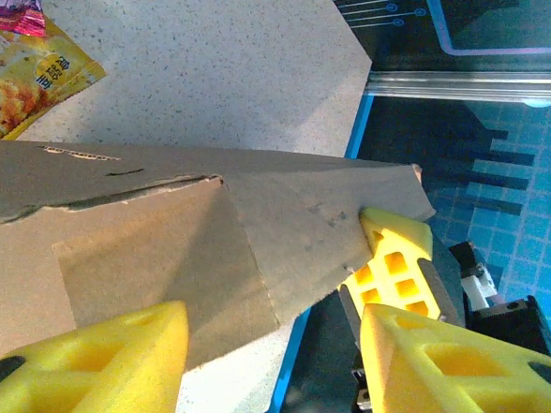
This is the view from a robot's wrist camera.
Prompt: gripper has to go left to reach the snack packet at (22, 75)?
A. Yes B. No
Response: A. Yes

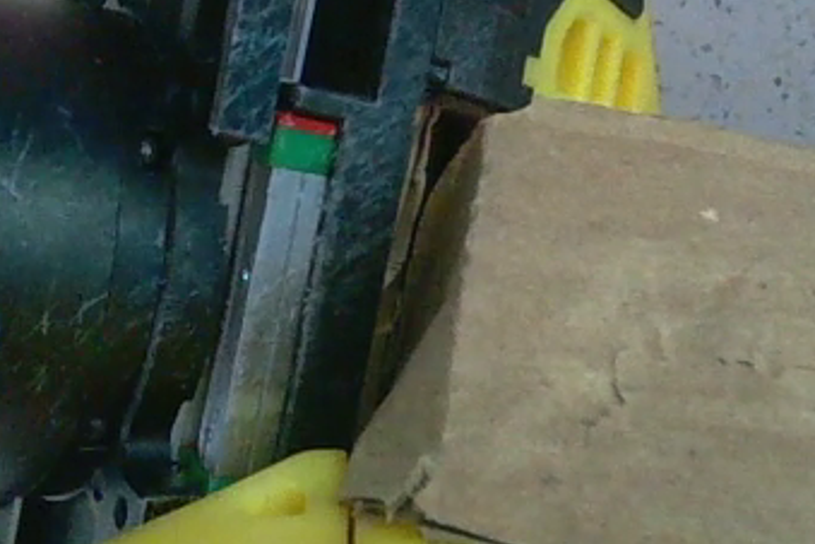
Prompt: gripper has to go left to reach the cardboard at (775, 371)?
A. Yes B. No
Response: B. No

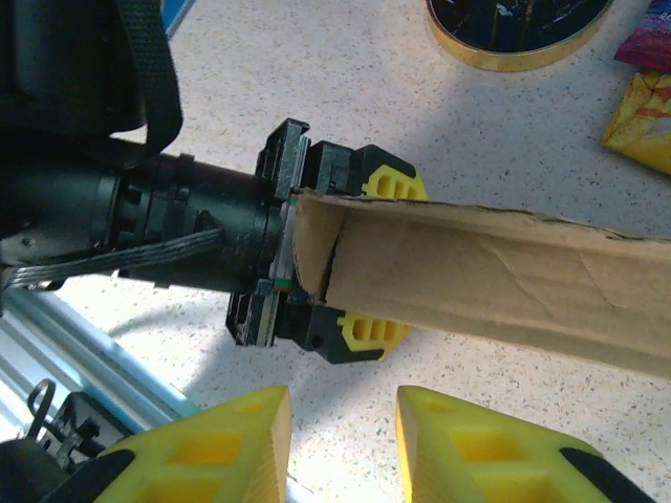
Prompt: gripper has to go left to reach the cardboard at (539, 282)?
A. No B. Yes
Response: A. No

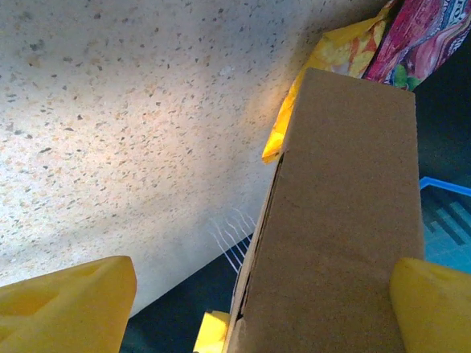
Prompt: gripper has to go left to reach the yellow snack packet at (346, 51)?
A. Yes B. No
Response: B. No

